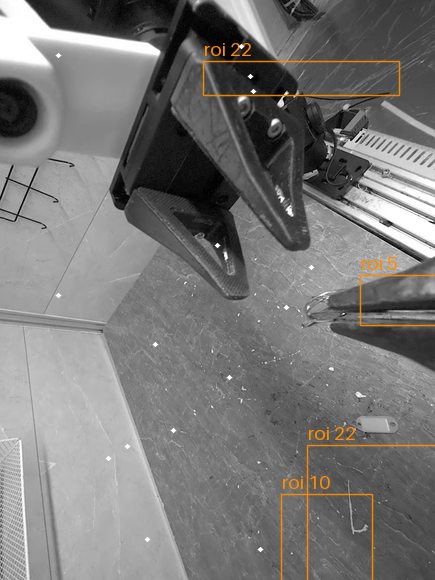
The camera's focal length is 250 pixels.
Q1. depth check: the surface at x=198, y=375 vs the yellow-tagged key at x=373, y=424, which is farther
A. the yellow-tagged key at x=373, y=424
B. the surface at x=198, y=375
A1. B.

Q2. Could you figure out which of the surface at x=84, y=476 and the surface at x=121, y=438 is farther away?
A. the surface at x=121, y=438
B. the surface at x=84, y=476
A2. A.

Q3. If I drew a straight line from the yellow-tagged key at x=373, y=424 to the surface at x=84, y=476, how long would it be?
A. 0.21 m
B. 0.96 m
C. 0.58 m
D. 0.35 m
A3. C.

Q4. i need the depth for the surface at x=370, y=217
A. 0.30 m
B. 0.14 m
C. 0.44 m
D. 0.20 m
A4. C.

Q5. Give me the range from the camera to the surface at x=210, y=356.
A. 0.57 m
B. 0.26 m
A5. A.

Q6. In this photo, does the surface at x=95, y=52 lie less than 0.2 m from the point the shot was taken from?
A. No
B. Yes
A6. B.

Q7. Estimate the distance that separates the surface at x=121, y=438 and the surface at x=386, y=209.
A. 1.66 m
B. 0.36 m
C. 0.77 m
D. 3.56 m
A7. C.

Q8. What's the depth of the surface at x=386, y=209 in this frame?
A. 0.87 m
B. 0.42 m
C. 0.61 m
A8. B.

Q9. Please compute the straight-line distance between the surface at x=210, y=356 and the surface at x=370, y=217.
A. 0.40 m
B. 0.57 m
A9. A.

